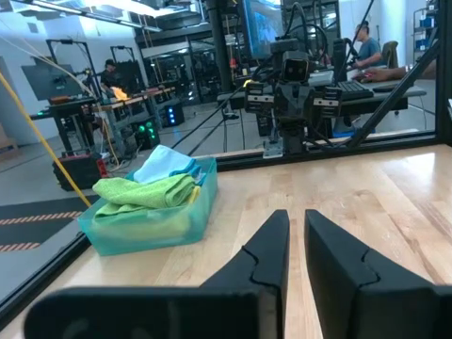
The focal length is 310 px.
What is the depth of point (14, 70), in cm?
439.7
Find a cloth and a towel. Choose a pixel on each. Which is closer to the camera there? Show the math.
Cloth: pixel (131, 197), depth ≈ 46.1 cm
Towel: pixel (167, 164), depth ≈ 57.2 cm
Comparison: 46.1 < 57.2
Closer to the camera: cloth
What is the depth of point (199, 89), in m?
4.644
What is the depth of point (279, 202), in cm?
56.1
